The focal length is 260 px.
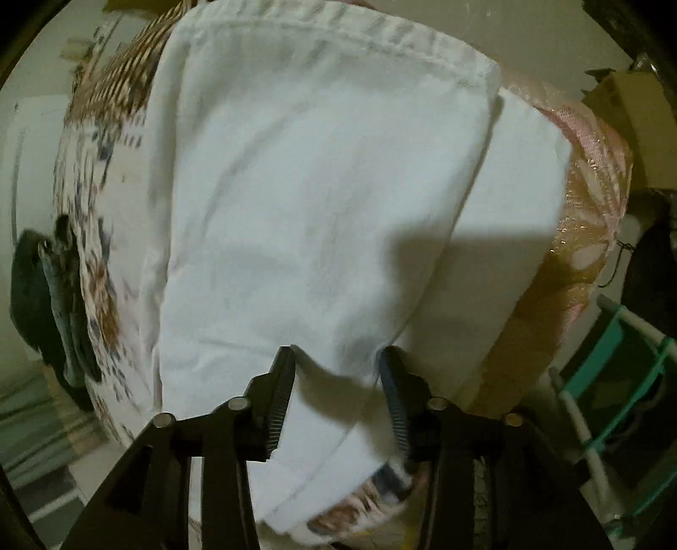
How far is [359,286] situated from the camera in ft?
0.364

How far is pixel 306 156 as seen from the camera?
10.6 cm

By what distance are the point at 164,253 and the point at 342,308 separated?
13.0 cm

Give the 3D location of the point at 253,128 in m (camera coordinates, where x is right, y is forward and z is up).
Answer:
(-0.039, 0.112, 0.079)

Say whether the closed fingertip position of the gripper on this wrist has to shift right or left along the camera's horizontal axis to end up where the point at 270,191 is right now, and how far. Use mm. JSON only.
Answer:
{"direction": "left", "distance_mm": 30}

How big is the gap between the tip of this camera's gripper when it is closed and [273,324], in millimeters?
35

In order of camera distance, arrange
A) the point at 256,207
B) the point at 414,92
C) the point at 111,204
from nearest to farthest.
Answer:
the point at 414,92 → the point at 256,207 → the point at 111,204

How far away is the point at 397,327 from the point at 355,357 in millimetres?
26

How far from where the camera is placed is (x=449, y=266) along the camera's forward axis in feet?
0.319

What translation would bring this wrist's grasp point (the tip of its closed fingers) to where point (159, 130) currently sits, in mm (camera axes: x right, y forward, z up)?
(-125, 5, 148)

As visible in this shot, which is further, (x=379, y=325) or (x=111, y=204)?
(x=111, y=204)

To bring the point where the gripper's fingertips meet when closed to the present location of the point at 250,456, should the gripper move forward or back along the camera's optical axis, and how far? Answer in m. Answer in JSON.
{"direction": "back", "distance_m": 0.064}

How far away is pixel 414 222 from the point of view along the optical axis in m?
0.096

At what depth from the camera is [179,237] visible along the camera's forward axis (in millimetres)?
144

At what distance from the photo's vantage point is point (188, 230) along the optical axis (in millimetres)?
139

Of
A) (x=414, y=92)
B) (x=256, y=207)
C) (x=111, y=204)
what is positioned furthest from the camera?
(x=111, y=204)

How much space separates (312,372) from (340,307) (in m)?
0.041

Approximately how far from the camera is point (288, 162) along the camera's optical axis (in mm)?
110

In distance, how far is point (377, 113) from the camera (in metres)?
0.091

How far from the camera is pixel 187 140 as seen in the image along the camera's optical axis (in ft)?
0.434

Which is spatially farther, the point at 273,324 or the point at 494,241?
the point at 273,324

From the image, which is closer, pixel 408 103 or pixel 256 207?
pixel 408 103

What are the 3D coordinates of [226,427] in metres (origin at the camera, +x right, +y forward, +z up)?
(-0.032, 0.066, -0.043)

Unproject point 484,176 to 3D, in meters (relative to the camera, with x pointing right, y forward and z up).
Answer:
(0.060, 0.083, 0.042)

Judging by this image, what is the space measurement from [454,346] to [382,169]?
80mm

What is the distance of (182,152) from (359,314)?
150mm

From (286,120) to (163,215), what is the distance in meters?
0.106
